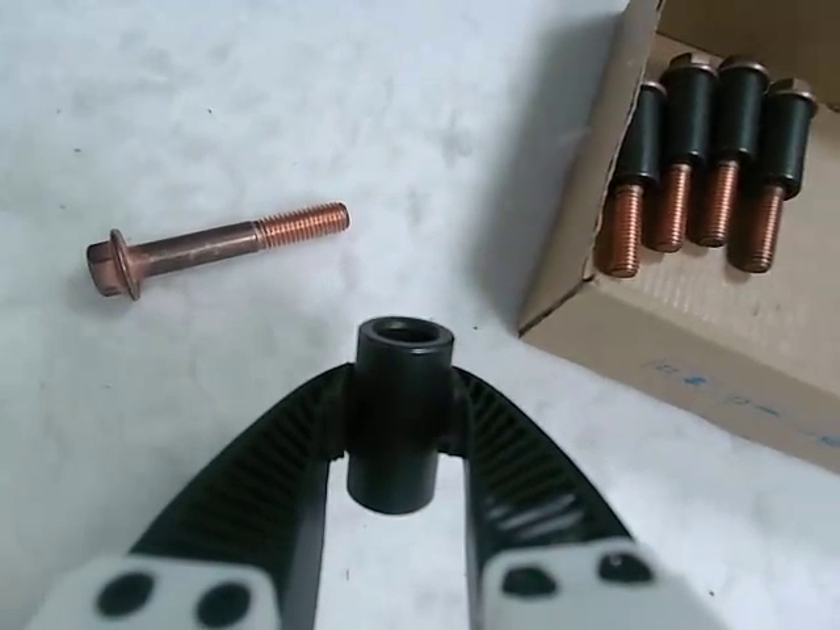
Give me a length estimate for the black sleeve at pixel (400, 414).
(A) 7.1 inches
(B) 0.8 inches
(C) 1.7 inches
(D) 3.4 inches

C

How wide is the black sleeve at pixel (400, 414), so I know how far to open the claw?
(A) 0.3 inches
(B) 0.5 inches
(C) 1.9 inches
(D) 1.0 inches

D

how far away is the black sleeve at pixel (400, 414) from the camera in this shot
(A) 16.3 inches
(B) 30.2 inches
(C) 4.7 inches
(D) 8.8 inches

C

